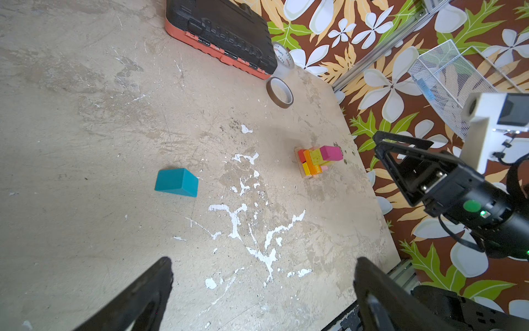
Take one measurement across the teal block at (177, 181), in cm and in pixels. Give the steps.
Actual span ≈ 3.4 cm
Edges: (175, 193), (180, 168)
Apparent span = √((180 − 175)² + (193 − 168)²) = 25 px
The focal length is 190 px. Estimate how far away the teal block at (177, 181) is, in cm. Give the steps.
Distance from the camera = focal length × actual span ÷ apparent span = 190 × 3.4 ÷ 25 = 25.8 cm
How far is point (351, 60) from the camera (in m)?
0.80
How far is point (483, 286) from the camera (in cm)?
52.6
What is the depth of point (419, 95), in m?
0.67
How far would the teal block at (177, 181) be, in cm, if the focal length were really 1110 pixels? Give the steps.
Distance from the camera = focal length × actual span ÷ apparent span = 1110 × 3.4 ÷ 25 = 151.0 cm
